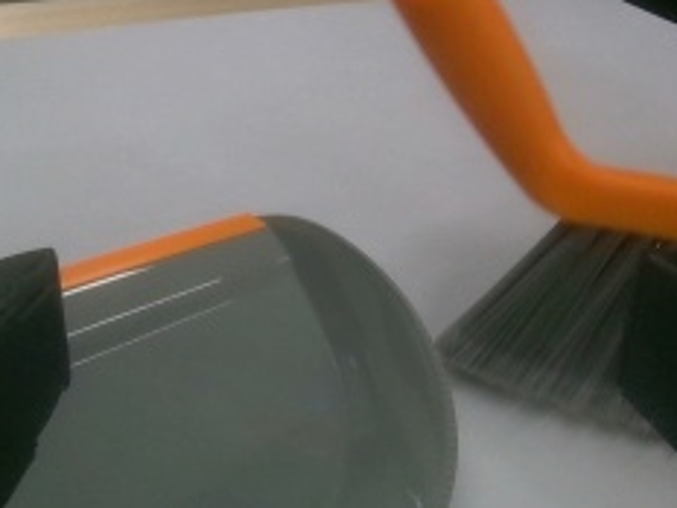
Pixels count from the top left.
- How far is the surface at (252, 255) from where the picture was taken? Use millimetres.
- Roughly 238 millimetres from the viewpoint.
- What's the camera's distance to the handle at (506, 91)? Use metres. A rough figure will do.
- About 0.18 metres.
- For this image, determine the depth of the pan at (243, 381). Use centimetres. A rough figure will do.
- Looks like 20 centimetres.
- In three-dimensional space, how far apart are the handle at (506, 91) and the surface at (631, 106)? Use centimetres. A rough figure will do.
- They're about 31 centimetres apart.
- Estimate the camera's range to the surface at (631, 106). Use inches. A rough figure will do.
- Its depth is about 18 inches.
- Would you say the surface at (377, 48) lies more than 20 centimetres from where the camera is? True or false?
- True
